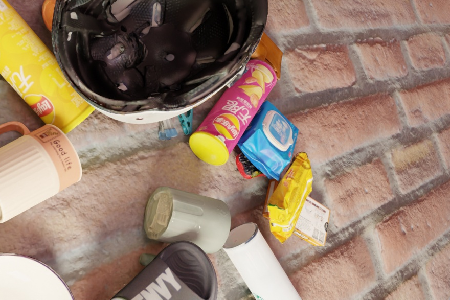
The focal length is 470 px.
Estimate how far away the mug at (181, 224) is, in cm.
69.4
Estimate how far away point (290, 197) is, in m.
0.79
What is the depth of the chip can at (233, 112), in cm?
81.8
